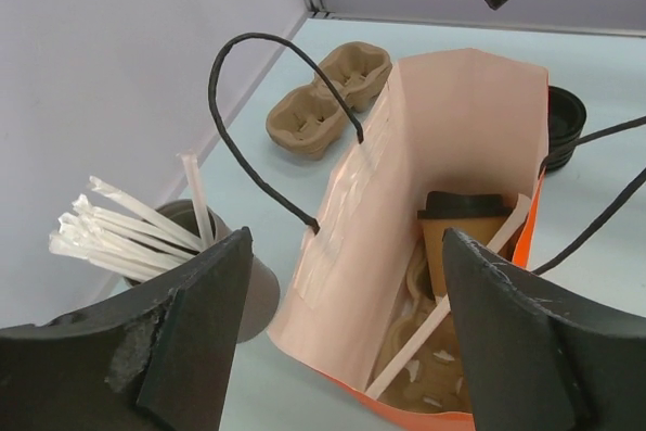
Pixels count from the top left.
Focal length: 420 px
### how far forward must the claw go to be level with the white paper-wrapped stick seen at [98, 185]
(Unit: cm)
18.1

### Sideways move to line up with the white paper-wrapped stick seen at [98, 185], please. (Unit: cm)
left by 24.0

